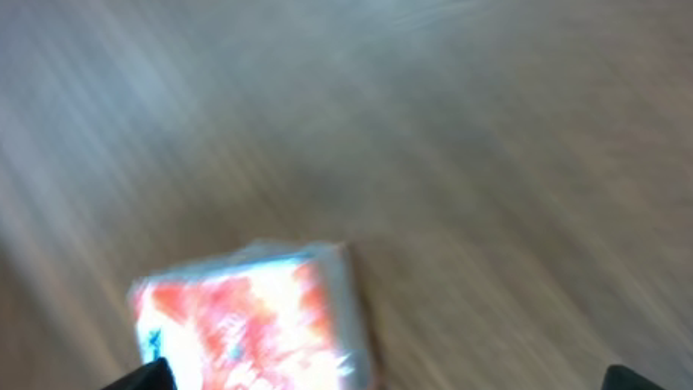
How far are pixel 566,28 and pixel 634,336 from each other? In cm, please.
It comes to 9.1 cm.
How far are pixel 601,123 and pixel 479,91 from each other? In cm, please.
It comes to 3.6 cm.
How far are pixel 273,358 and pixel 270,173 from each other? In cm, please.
It comes to 6.3 cm.
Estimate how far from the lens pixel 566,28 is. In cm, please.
Looks like 13.5 cm.
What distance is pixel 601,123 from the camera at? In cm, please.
It's 13.4 cm away.
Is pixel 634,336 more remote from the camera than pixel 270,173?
no
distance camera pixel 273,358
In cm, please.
The camera is 15.0 cm from pixel 273,358.
